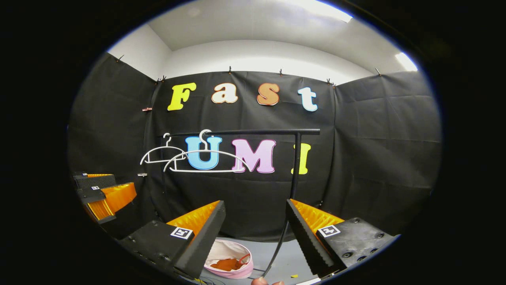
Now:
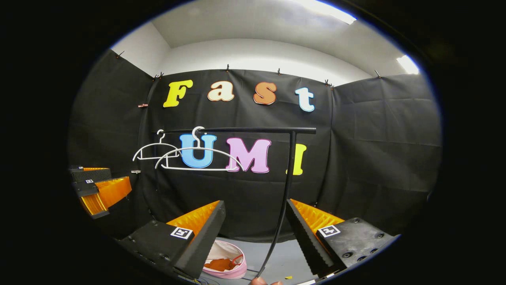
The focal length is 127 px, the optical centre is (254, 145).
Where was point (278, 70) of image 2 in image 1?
[280, 71]
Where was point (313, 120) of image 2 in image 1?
[317, 120]
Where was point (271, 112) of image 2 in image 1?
[275, 112]
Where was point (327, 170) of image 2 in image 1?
[332, 168]
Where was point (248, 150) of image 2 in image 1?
[253, 151]
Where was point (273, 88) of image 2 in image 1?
[276, 88]
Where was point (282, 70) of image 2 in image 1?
[283, 71]
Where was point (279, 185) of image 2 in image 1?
[285, 185]
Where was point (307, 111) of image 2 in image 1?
[311, 111]
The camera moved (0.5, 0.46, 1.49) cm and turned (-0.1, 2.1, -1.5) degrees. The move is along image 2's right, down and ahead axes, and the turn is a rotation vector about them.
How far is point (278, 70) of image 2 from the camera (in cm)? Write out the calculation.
Same point in image 1: (280, 71)
Lens distortion: too large to triangulate
Depth by eye: about 106.3 cm
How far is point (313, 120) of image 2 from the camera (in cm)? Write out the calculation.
Same point in image 1: (317, 120)
Lens distortion: too large to triangulate
Depth by eye: about 103.6 cm
